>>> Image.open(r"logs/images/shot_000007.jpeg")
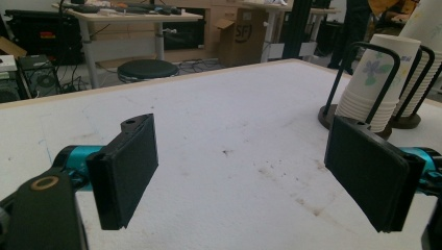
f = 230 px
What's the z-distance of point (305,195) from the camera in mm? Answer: It's roughly 230 millimetres from the lens.
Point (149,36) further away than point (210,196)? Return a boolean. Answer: True
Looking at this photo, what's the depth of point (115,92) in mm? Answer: It's roughly 405 millimetres from the lens.
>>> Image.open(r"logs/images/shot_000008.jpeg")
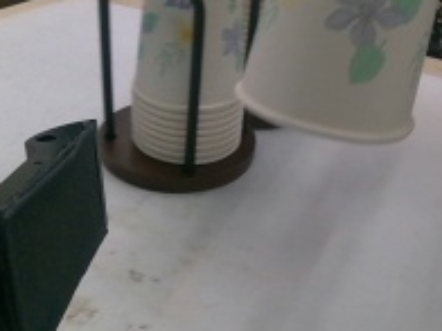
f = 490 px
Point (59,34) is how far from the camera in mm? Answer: Looks like 525 millimetres.
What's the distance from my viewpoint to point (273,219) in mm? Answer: Looks like 289 millimetres.
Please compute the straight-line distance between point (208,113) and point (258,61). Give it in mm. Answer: About 119 millimetres apart.
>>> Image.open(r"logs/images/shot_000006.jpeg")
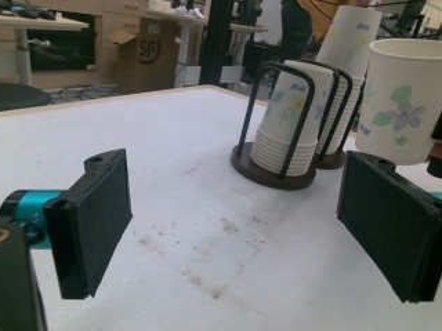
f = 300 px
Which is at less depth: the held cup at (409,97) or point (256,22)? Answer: Closer: the held cup at (409,97)
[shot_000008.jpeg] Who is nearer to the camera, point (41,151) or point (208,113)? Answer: That would be point (41,151).
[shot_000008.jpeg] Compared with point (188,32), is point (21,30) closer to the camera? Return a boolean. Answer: False
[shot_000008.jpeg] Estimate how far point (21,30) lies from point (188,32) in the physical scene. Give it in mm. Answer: roughly 332 millimetres
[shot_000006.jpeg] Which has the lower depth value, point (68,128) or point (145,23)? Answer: Point (68,128), I think.
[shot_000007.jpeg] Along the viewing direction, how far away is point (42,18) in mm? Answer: Looks like 2103 millimetres.
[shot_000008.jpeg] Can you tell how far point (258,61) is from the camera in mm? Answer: Roughly 174 millimetres.
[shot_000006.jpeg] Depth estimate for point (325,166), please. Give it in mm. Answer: That's 417 millimetres.
